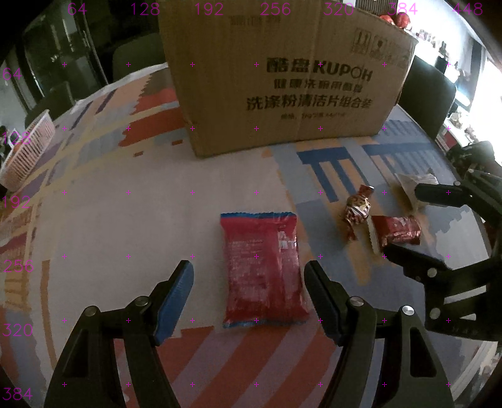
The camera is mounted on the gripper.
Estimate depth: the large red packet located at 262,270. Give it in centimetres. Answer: 11.7
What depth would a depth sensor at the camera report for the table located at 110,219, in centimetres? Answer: 15.6
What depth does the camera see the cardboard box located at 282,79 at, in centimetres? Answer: 12.0
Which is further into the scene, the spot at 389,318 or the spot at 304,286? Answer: spot at 304,286
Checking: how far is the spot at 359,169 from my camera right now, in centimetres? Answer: 17.6
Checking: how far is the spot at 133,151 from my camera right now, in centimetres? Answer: 19.9
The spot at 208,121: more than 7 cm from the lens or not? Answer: Yes.
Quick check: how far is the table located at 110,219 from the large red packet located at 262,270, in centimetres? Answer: 15.4
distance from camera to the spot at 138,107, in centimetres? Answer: 25.7
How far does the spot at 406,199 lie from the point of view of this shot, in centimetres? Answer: 15.8
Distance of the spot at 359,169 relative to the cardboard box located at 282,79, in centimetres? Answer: 12.0
